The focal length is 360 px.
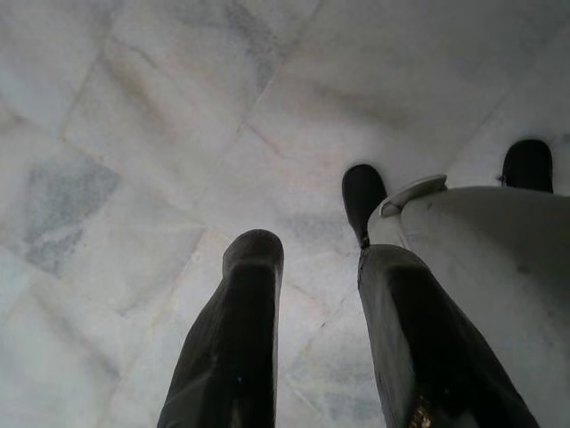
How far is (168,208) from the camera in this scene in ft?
2.122

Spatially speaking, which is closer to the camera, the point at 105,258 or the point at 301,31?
the point at 301,31

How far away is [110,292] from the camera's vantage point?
27.27 inches

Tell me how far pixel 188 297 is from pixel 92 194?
0.256 meters

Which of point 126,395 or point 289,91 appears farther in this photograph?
point 126,395

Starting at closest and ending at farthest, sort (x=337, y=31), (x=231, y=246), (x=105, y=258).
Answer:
(x=231, y=246), (x=337, y=31), (x=105, y=258)

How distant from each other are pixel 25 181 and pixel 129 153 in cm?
21.4

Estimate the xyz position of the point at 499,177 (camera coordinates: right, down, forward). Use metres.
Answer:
(0.335, -0.056, 0.573)

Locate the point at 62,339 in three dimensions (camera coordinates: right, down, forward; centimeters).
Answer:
(-45.2, 25.2, 72.3)

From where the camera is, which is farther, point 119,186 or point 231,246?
point 119,186

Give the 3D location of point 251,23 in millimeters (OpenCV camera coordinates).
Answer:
(-58, -300, 572)

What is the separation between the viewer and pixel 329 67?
572 mm

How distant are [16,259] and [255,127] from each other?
1.755ft

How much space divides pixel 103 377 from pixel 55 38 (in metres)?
0.638

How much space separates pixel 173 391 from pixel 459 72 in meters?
0.615

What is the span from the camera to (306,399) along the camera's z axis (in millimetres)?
678

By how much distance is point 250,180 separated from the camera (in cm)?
62.1

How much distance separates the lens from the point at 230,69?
58.9cm

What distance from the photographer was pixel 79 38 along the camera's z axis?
0.603 meters

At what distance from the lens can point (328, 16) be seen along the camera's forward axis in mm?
557

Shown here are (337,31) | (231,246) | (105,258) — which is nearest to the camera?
(231,246)

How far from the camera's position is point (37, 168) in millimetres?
658

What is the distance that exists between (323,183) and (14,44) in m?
0.576
